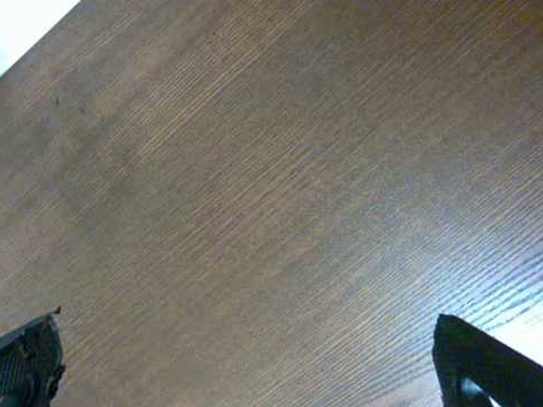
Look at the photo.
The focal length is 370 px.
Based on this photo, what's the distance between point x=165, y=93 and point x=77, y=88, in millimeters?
80 millimetres or so.

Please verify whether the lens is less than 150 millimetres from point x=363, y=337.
nope

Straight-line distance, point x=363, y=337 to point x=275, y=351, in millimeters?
Estimated: 67 millimetres.

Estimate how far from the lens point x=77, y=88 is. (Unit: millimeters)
Approximately 301 millimetres.

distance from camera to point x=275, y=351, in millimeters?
The camera is 282 millimetres from point x=275, y=351.

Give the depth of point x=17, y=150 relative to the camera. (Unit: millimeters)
I'd estimate 301 millimetres.

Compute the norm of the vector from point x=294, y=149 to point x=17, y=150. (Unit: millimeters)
I get 241 millimetres.

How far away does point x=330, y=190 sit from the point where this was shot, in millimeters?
Its depth is about 287 millimetres.

